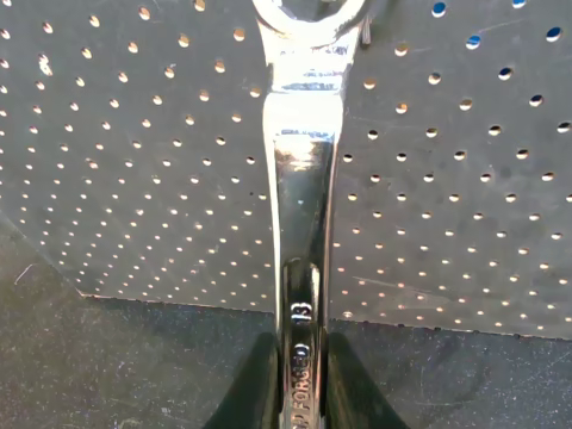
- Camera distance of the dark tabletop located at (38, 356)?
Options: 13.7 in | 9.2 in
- 13.7 in
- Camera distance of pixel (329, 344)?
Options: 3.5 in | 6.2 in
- 3.5 in
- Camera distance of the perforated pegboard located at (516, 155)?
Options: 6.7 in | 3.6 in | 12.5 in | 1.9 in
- 6.7 in
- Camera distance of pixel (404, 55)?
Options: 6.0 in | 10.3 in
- 6.0 in
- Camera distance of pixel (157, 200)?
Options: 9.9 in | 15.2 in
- 9.9 in
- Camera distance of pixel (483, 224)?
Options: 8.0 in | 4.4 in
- 8.0 in
